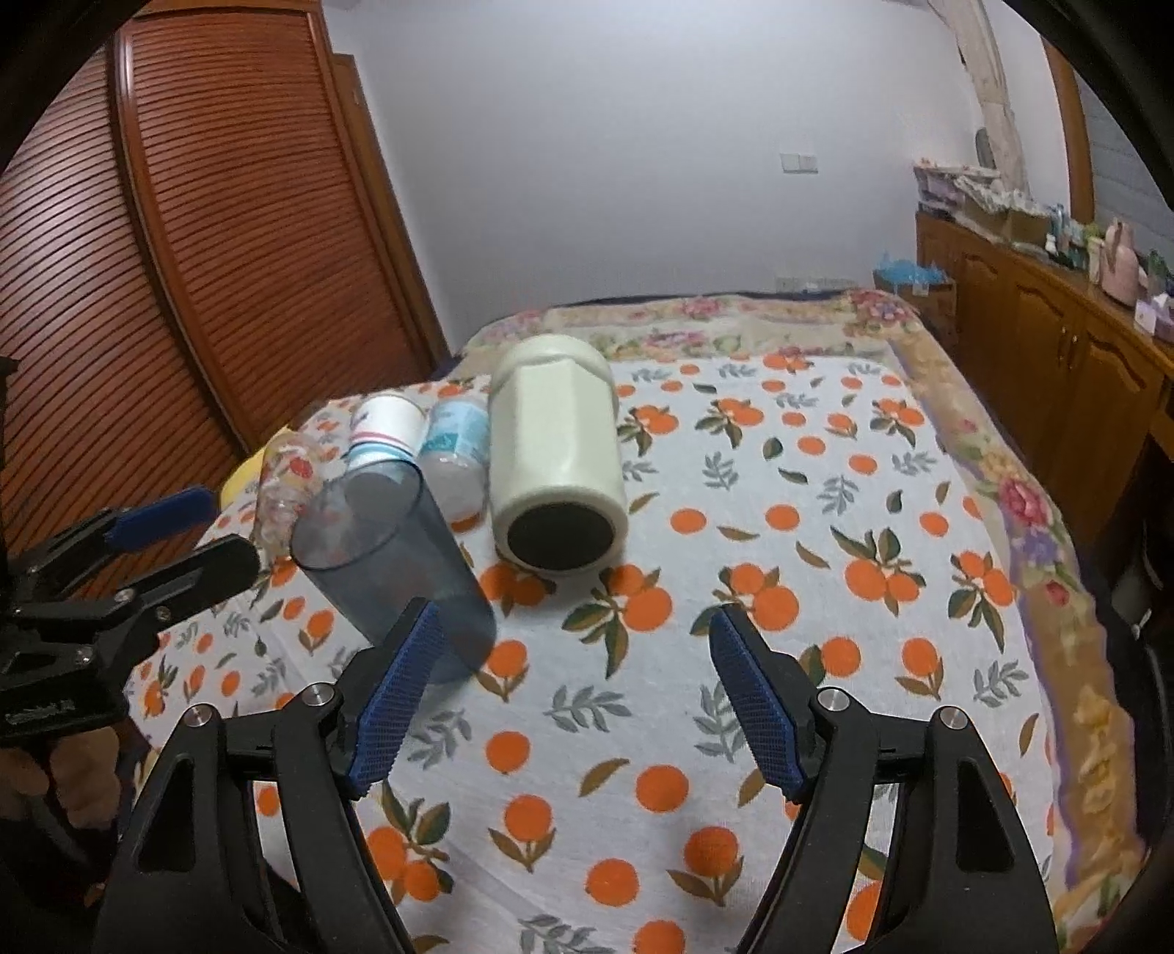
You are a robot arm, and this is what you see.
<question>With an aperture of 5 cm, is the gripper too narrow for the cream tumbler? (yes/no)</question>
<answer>Yes.</answer>
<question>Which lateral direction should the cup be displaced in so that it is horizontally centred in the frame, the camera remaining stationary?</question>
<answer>Right.</answer>
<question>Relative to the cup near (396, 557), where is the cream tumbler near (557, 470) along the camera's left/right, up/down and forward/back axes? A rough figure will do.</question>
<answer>6 cm right / 3 cm up / 5 cm forward.</answer>
